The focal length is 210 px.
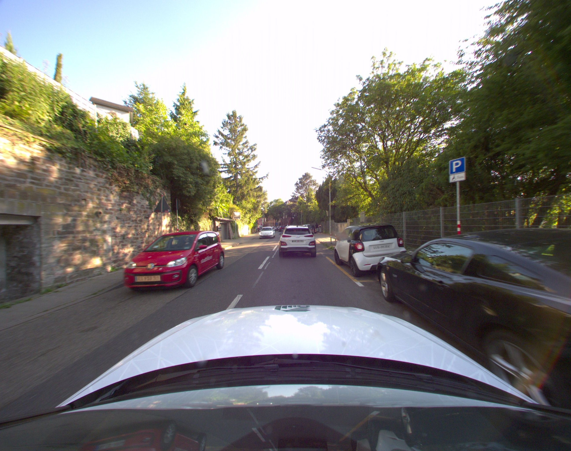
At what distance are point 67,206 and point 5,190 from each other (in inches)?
51.4

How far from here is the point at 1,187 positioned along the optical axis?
470cm

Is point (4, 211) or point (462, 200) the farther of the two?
point (462, 200)

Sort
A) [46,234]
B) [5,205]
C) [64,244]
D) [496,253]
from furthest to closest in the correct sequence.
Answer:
[64,244] → [46,234] → [5,205] → [496,253]

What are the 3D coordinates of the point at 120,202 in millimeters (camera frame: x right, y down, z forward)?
(-6308, -819, 7956)

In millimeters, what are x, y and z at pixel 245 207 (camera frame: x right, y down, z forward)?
(-7197, -2729, 34864)

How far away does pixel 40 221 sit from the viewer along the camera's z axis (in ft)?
18.1

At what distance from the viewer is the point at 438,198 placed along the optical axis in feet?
26.6

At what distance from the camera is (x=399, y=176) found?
11769 millimetres

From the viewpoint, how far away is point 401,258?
3333 millimetres

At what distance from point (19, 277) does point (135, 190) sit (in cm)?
421

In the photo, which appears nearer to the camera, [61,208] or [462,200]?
[61,208]

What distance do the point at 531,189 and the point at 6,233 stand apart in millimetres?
15630

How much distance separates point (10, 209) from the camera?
4800 mm

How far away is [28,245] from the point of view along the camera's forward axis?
5507 mm

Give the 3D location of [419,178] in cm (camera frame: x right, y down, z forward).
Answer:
(658, -229, 1082)

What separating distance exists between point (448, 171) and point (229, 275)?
7.49m

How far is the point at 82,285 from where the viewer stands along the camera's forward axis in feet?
19.4

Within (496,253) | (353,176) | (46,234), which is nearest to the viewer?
(496,253)

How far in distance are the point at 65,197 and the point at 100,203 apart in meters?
1.10

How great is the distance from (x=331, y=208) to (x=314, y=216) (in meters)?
12.6

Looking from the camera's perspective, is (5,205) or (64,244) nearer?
(5,205)

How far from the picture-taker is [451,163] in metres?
6.44
